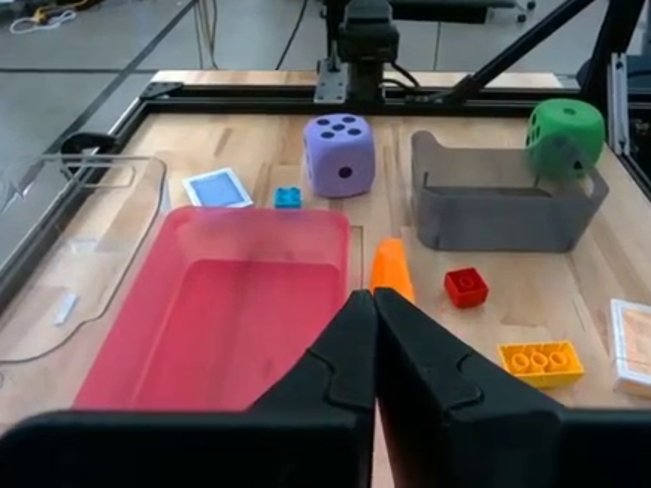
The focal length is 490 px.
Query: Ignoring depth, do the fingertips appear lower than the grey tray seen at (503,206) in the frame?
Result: yes
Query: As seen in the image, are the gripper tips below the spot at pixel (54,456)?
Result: no
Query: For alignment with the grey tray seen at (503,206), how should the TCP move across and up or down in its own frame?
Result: right 16.7 centimeters and down 9.7 centimeters
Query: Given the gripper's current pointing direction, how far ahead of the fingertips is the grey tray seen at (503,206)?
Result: 37.6 centimeters
